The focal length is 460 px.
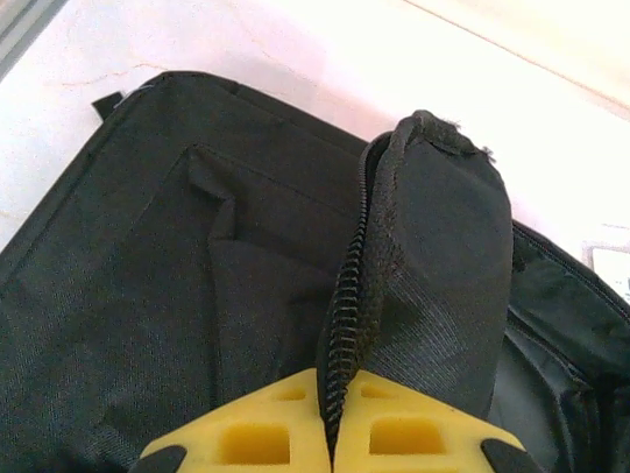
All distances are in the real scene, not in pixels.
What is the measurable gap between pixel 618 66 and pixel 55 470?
1.968 feet

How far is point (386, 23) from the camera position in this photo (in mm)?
467

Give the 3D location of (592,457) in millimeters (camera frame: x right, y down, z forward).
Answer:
(184, 146, 301)

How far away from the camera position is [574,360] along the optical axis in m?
0.32

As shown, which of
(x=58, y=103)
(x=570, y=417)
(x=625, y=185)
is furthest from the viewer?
(x=625, y=185)

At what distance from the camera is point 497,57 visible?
1.580ft

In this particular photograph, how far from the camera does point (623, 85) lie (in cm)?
48.7

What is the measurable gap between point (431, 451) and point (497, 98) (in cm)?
46.4

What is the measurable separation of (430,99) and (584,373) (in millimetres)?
276

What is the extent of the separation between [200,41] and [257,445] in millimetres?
416

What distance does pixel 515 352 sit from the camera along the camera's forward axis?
32.6 cm

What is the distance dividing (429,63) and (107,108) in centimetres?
30.9

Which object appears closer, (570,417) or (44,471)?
(44,471)

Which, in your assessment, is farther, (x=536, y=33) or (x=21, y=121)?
(x=536, y=33)

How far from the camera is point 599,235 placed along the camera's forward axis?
1.416ft

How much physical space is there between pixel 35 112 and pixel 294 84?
217 millimetres

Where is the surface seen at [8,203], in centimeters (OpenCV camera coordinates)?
(-22.8, -2.5, 34.4)

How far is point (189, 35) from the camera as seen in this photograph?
417 millimetres

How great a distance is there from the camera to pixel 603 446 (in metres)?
0.30

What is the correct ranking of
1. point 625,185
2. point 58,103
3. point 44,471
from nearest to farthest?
point 44,471 < point 58,103 < point 625,185

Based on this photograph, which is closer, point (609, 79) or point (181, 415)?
point (181, 415)

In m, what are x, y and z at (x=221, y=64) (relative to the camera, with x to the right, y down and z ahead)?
(-0.085, -0.157, 0.414)

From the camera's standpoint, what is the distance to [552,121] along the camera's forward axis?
467 millimetres
